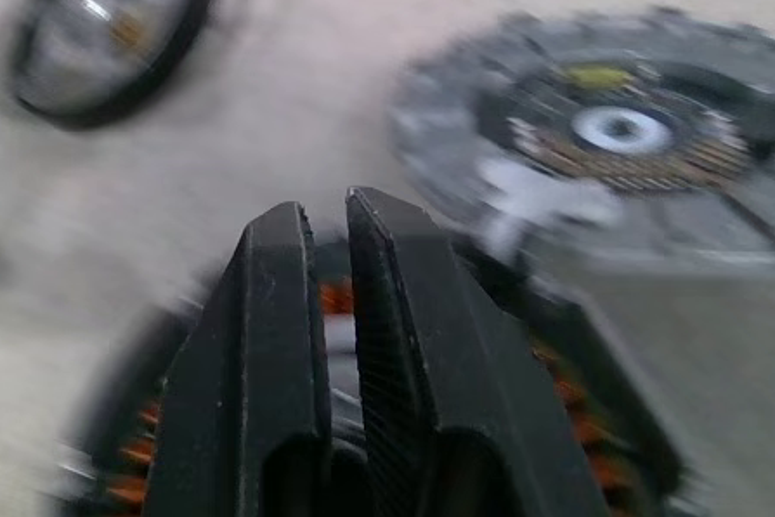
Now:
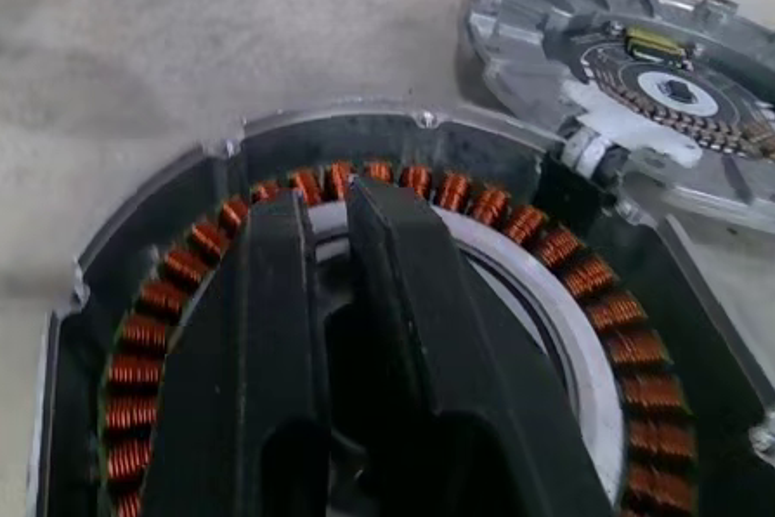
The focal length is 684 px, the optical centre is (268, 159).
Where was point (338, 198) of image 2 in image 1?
hidden
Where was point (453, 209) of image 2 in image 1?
hidden
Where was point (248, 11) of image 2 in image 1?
[213, 151]
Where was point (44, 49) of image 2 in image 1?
[46, 241]
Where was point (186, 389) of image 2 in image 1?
on the gripper
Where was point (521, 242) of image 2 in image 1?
hidden
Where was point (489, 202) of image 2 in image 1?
hidden
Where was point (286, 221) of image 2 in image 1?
on the gripper
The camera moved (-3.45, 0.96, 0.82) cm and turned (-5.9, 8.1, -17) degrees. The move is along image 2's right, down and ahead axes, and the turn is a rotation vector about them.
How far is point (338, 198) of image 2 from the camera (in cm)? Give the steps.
Same point in image 1: hidden, so can't triangulate
Depth by eye ≈ 11.2 cm
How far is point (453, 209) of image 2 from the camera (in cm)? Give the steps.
Same point in image 1: hidden, so can't triangulate
Depth by eye ≈ 10.7 cm
